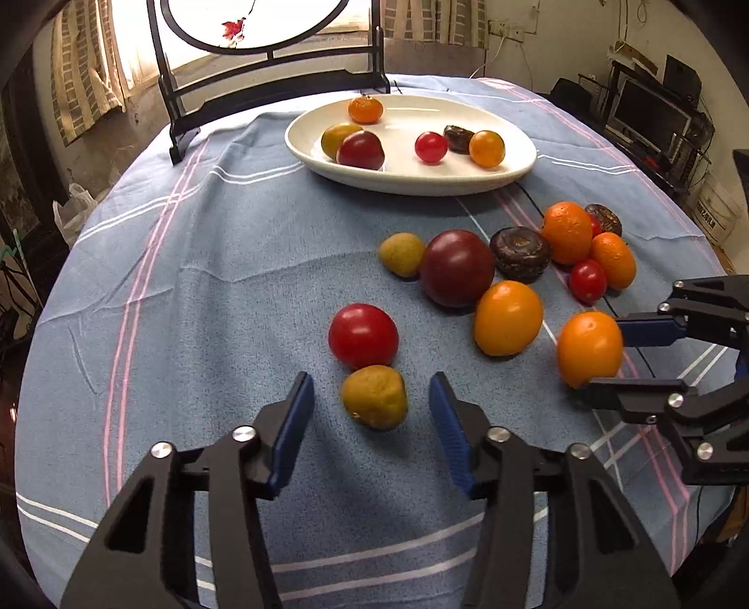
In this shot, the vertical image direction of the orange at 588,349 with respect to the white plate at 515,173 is down.
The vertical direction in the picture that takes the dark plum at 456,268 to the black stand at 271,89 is up.
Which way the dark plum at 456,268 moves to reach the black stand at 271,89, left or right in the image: left.
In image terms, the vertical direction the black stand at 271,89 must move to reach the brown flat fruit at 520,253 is down.
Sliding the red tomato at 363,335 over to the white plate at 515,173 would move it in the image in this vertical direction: up.
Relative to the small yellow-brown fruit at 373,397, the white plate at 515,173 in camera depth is farther.
